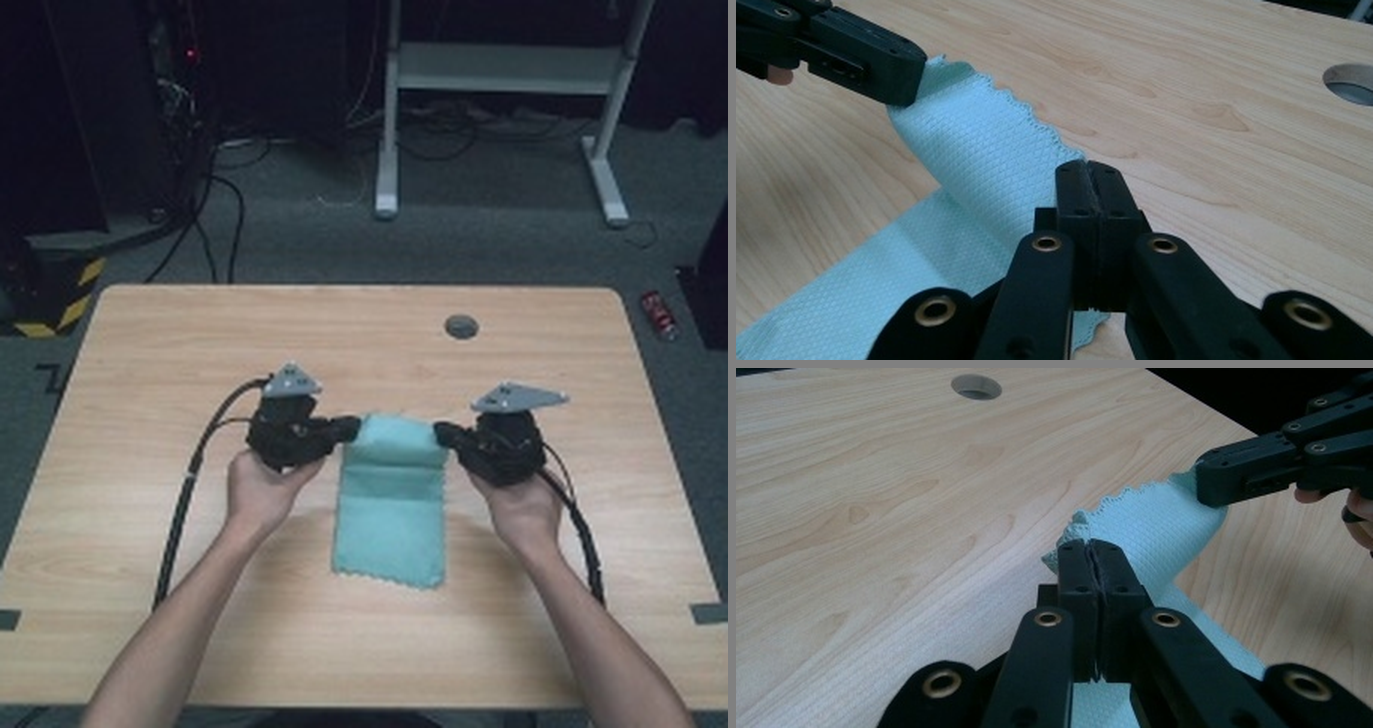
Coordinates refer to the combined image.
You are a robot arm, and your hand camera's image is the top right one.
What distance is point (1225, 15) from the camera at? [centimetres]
It's about 31.6 centimetres away.
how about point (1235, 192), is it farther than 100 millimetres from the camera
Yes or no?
yes
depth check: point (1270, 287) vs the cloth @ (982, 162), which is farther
Looks like point (1270, 287).
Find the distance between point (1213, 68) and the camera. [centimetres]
The depth is 26.9 centimetres.
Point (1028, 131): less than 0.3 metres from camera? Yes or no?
yes
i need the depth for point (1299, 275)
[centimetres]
Point (1299, 275) sits about 16.5 centimetres away.
